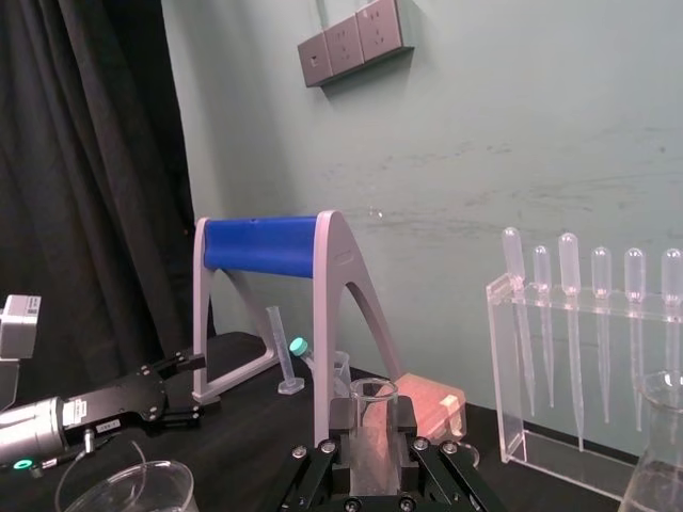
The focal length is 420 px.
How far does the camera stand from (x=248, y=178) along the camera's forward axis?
47.67 inches

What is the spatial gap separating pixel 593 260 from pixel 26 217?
4.058 ft

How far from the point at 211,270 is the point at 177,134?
0.715m

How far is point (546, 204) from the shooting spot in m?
0.652

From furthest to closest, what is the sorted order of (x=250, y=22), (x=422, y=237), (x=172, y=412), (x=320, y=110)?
(x=250, y=22) > (x=320, y=110) > (x=422, y=237) > (x=172, y=412)

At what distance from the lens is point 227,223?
592mm

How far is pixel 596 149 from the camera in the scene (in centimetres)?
58.2

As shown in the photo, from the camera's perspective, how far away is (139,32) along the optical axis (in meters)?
1.112

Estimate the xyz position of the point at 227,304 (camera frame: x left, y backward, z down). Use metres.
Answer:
(0.409, -1.459, 0.145)

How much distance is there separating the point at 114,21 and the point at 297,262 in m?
0.997

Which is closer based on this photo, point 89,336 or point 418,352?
point 418,352

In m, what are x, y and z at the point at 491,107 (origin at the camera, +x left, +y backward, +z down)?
(-0.233, -0.669, -0.249)

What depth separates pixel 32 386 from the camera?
1.070m

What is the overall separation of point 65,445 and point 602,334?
51.2 cm

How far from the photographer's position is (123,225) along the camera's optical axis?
929 mm

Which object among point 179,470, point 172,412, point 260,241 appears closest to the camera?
point 179,470

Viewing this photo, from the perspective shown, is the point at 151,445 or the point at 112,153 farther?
the point at 112,153

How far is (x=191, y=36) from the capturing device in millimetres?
1196

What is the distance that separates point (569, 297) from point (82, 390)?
1.231m

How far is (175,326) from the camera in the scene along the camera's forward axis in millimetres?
973

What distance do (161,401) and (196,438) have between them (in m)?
0.146

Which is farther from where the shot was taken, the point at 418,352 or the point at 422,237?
the point at 418,352

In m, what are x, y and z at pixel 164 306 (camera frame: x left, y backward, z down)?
(0.416, -0.963, 0.101)
